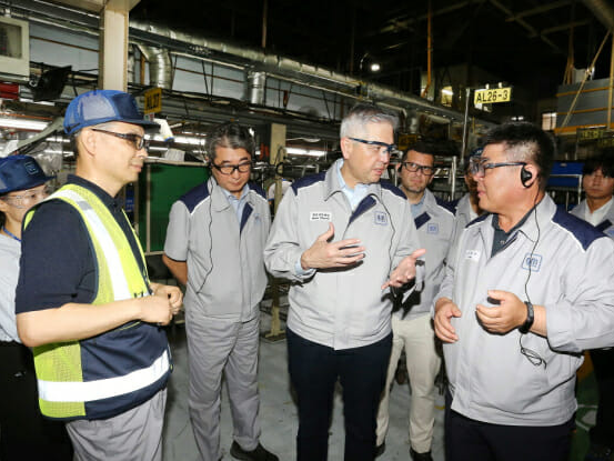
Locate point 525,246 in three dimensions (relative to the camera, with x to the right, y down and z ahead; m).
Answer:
(0.84, 0.06, 1.36)

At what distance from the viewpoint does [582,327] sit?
117cm

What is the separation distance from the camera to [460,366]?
57.2 inches

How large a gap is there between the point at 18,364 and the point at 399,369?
299 cm

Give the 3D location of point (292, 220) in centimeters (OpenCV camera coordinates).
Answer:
(-8, -5, 192)

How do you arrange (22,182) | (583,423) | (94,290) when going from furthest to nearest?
(583,423), (22,182), (94,290)

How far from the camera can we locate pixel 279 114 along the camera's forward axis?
5.88 m

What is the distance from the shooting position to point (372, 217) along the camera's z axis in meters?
1.86

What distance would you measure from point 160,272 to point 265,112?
298 cm

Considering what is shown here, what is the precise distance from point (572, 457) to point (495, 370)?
197cm

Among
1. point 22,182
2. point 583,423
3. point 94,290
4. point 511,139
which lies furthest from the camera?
point 583,423

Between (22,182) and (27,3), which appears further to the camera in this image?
(27,3)

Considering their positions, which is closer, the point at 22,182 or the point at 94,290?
the point at 94,290

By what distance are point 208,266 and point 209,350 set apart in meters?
0.53

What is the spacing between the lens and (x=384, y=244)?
1851mm

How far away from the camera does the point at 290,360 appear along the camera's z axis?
195 cm

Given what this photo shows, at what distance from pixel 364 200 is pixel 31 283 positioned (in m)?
1.38

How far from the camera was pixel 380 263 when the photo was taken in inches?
72.0

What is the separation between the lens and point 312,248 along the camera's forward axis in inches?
64.4

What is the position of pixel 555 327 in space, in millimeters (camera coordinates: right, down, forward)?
(830, 322, 1182)

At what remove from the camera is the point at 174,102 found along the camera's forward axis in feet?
16.5

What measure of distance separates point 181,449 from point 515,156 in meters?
2.79

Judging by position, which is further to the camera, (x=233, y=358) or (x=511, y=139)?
(x=233, y=358)
